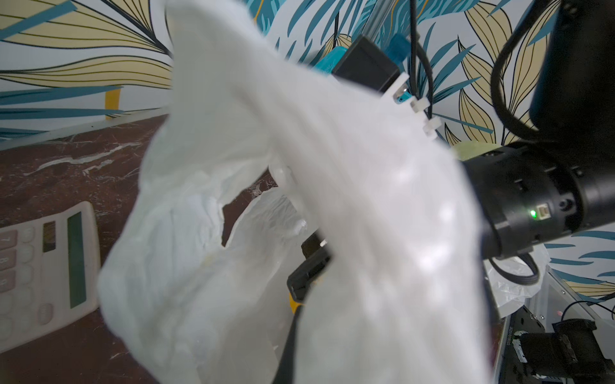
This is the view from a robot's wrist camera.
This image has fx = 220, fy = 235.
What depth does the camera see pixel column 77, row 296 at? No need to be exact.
0.22 m.
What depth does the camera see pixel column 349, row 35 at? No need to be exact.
0.66 m.
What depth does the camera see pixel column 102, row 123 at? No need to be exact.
0.35 m.
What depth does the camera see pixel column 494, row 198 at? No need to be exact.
0.11 m.
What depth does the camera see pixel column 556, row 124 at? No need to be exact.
0.10 m.
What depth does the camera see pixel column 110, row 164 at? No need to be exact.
0.32 m.
